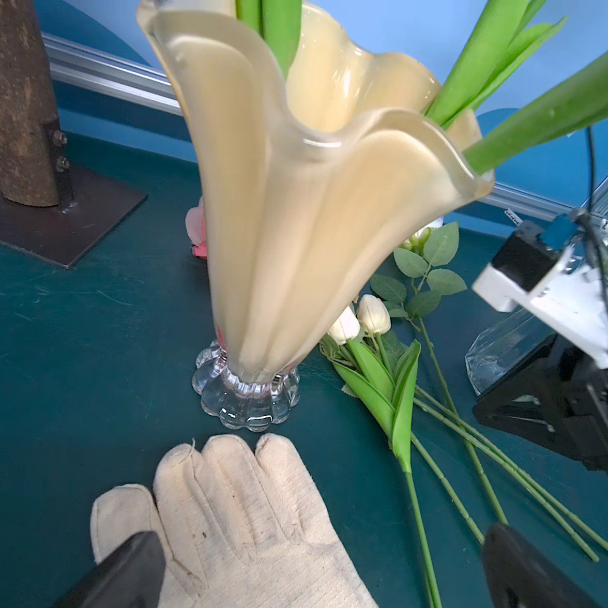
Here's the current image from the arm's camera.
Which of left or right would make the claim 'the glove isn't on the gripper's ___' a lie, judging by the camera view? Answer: left
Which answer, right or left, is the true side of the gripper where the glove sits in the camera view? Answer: left
